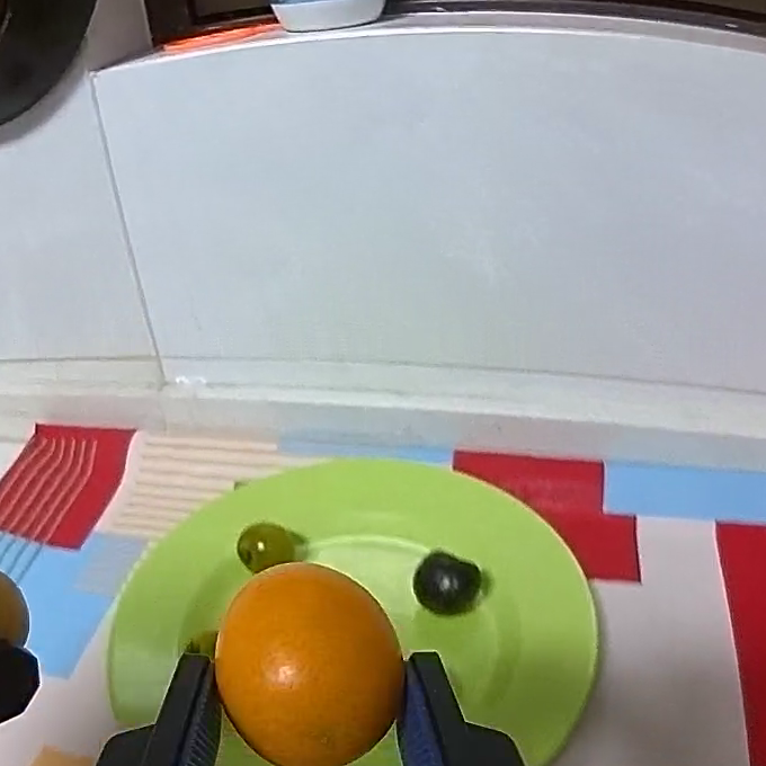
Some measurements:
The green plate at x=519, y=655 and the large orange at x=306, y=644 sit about 19.9 cm from each other.
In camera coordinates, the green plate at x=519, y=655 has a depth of 27.7 cm.
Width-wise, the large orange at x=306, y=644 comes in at 3.0 cm.
